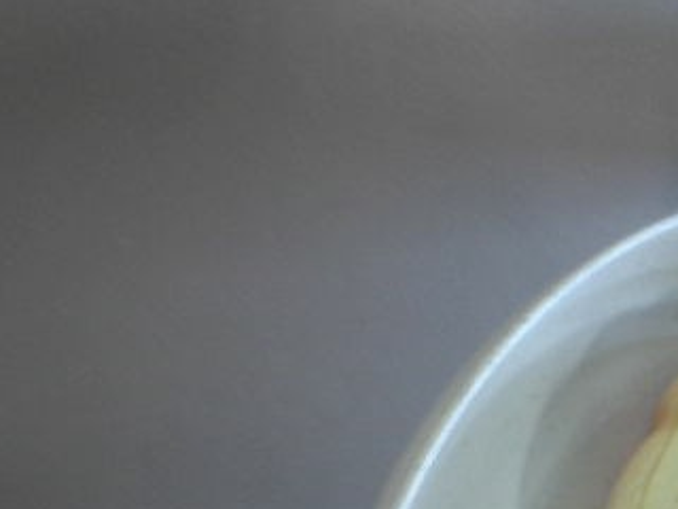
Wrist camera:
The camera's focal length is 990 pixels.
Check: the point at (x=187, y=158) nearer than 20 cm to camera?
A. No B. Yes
A.
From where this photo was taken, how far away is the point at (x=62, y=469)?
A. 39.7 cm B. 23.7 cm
B.
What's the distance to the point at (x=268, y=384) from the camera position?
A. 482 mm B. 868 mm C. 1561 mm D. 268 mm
D.
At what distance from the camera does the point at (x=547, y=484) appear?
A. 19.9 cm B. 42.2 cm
A.
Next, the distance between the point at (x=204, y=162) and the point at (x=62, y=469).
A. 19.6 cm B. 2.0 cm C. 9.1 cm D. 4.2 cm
C.
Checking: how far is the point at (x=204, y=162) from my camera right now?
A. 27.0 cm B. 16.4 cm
A.
